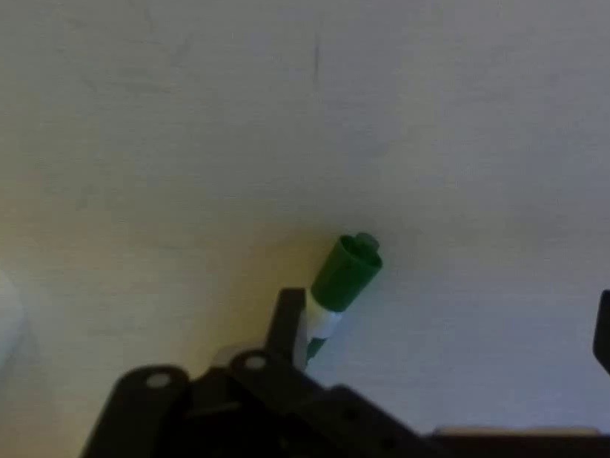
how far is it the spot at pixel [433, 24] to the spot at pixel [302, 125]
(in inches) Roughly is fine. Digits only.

2

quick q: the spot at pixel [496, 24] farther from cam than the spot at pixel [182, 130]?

nope

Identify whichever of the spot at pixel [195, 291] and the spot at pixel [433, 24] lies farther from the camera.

spot at pixel [195, 291]

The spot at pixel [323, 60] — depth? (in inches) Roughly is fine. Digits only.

7

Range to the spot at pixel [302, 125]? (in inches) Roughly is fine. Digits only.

7

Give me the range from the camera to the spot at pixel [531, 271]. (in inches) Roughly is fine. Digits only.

8

